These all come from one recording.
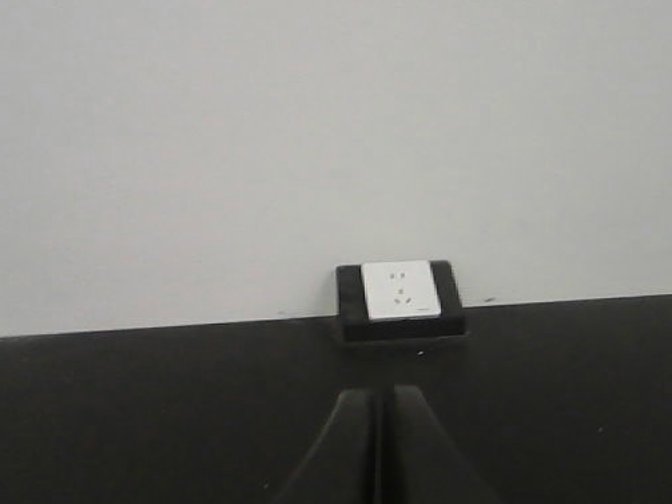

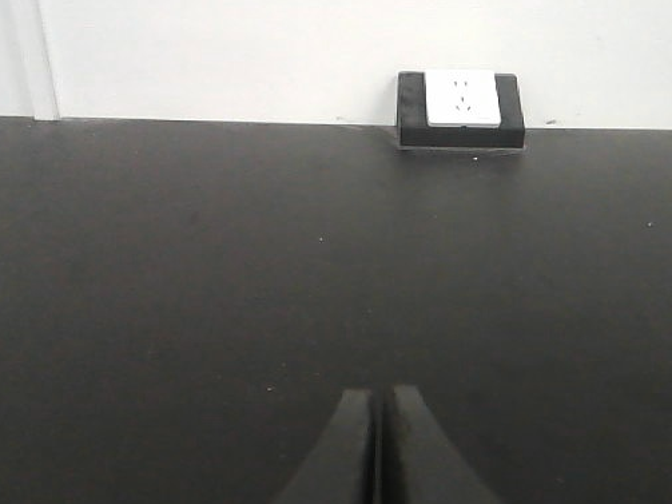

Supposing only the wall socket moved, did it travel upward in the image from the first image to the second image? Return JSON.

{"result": "yes"}

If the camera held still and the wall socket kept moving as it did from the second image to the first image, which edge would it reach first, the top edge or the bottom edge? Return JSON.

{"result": "the bottom edge"}

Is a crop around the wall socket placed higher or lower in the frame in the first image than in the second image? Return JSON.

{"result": "lower"}

